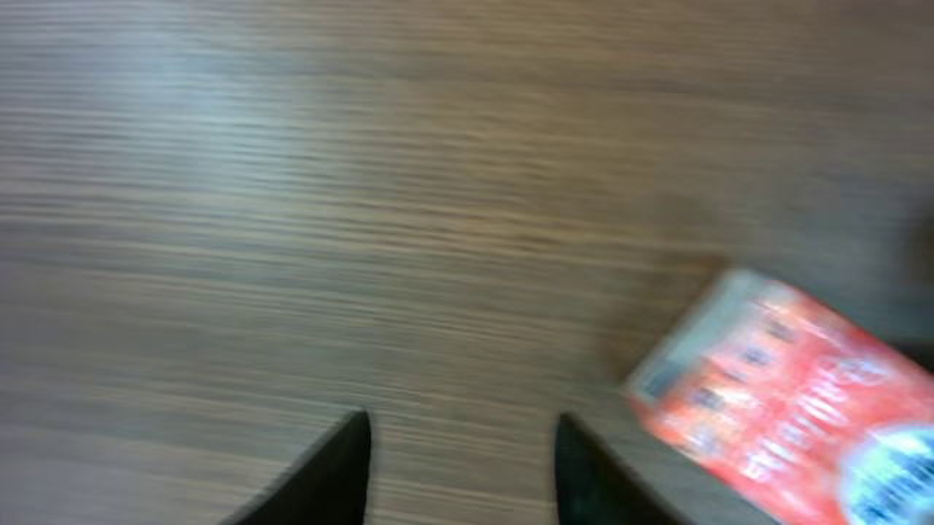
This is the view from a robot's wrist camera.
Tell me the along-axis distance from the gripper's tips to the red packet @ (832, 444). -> 0.016 m
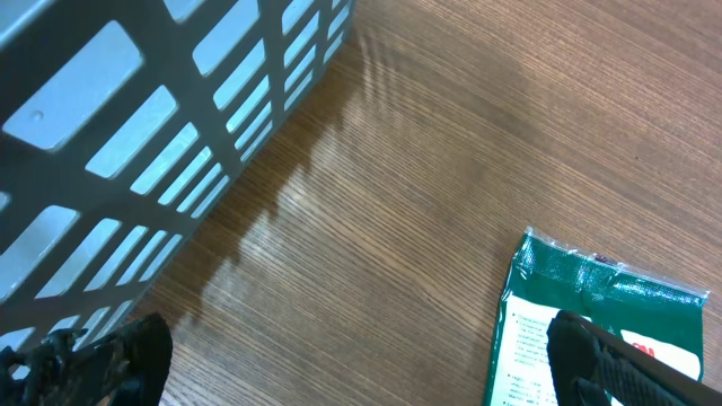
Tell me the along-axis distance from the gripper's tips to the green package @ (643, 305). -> 0.115 m
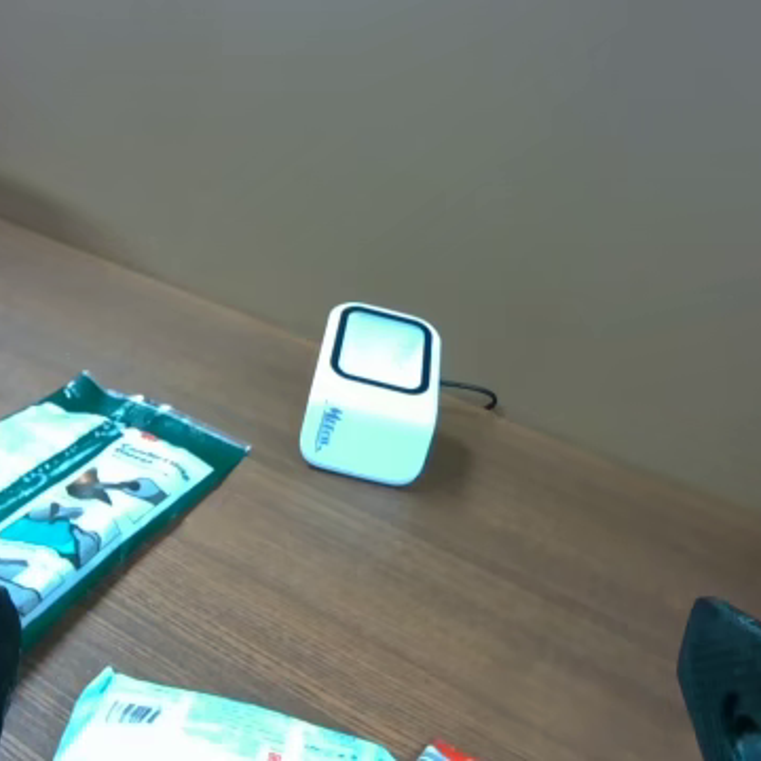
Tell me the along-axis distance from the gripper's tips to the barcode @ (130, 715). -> 0.108 m
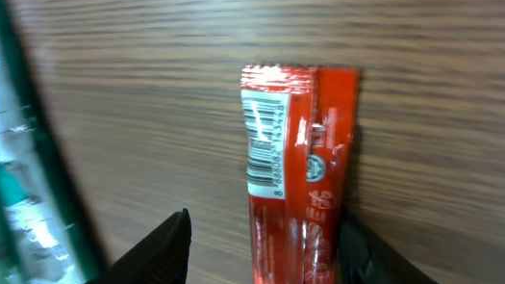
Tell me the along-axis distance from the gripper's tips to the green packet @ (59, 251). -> 0.044 m
